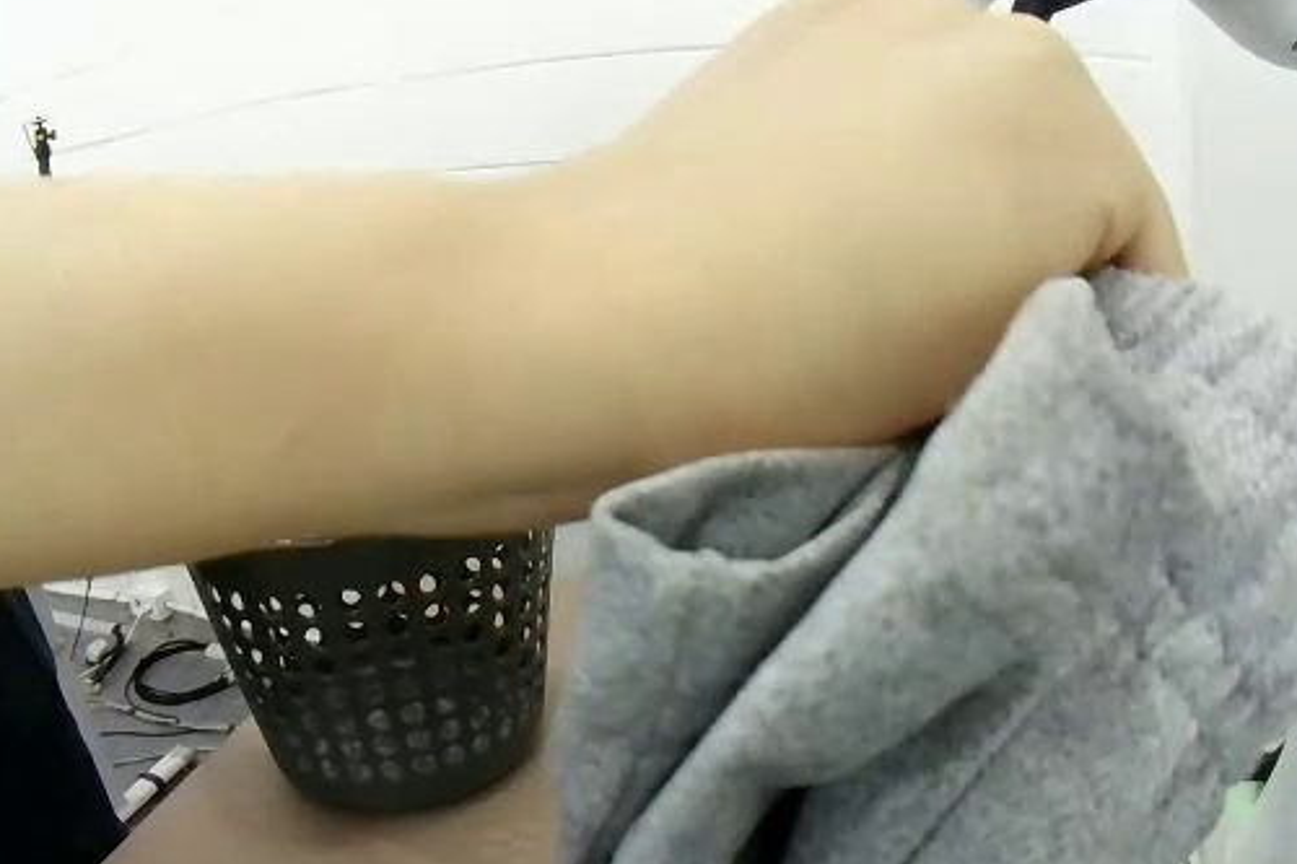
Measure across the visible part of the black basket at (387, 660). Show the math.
Actual span ≈ 19.1 cm
Opposite edges: (239, 681), (542, 668)
Span in the image = √((542 - 239)² + (681 - 668)²) = 303 px
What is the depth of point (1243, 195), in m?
1.273
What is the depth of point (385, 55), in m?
1.637
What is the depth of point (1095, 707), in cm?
6.9
